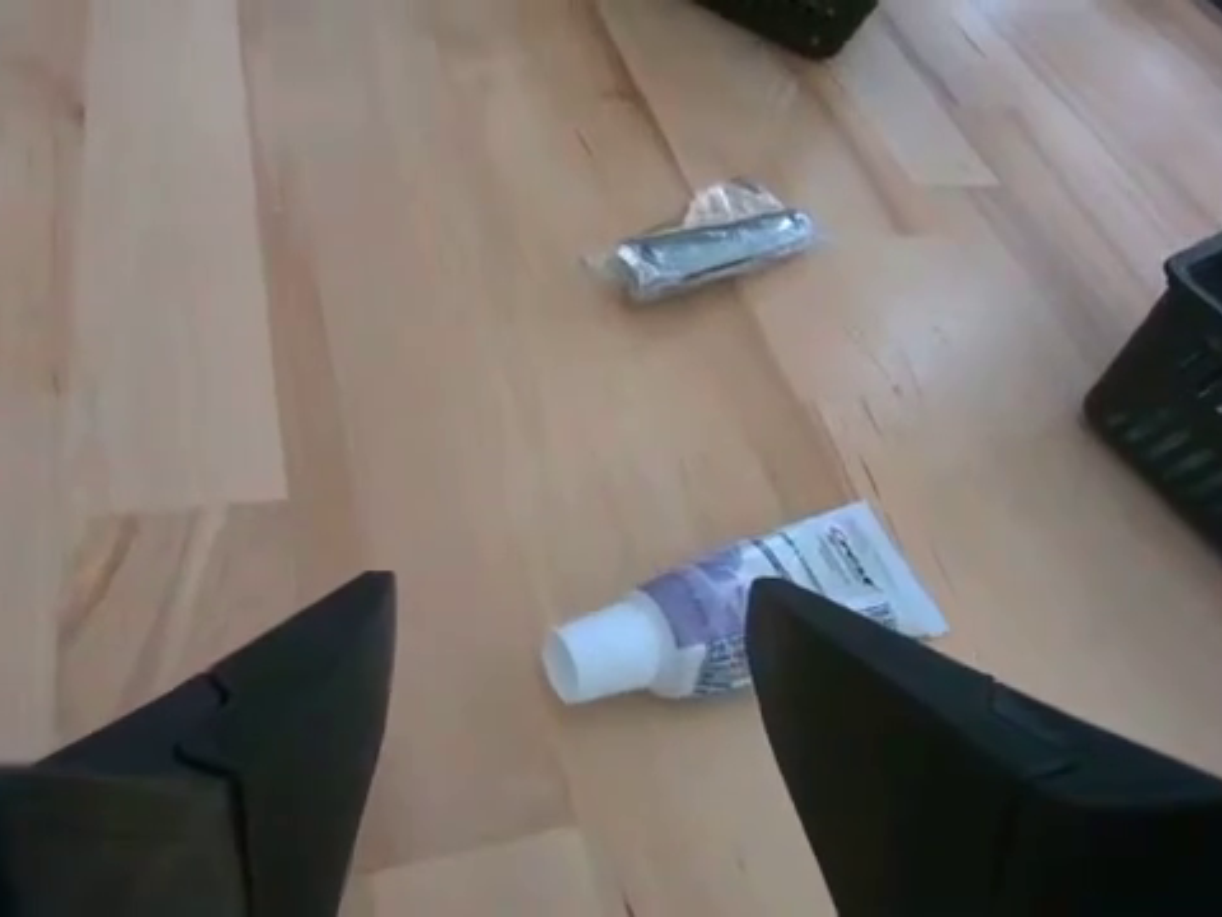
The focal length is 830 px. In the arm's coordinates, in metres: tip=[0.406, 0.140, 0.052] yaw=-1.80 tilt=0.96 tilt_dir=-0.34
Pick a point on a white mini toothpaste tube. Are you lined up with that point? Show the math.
White mini toothpaste tube: pixel (655, 645)
Where the gripper would land if lowered straight down: (509, 741)
Offset right in the picture ≈ 0.025 m
Offset up in the picture ≈ 0.014 m
Picture right, in the arm's axes = (cos(yaw), sin(yaw)) = (cos(-1.80), sin(-1.80)) = (-0.227, -0.974)
Picture up, in the arm's axes = (-sin(yaw), cos(yaw)) = (0.974, -0.227)
Move = offset right * picture right + offset up * picture up = 0.025 * (-0.227, -0.974) + 0.014 * (0.974, -0.227) = (0.008, -0.028) m
New position = tip + move = (0.406, 0.140) + (0.008, -0.028) = (0.414, 0.112) m
Distance to move = sqrt(0.008^2 + (-0.028)^2) = 0.029 m
Lined up (within 0.02 m)? 0.029 >= 0.02, so no
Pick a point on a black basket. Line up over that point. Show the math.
Black basket: pixel (1210, 406)
Where the gripper would land if lowered straight down: (509, 741)
Offset right in the picture ≈ 0.177 m
Offset up in the picture ≈ 0.083 m
Picture right, in the arm's axes = (cos(yaw), sin(yaw)) = (cos(-1.80), sin(-1.80)) = (-0.227, -0.974)
Picture up, in the arm's axes = (-sin(yaw), cos(yaw)) = (0.974, -0.227)
Move = offset right * picture right + offset up * picture up = 0.177 * (-0.227, -0.974) + 0.083 * (0.974, -0.227) = (0.041, -0.191) m
New position = tip + move = (0.406, 0.140) + (0.041, -0.191) = (0.447, -0.051) m
Distance to move = sqrt(0.041^2 + (-0.191)^2) = 0.195 m
Lined up before moving (within 0.02 m)? 0.195 >= 0.02, so no
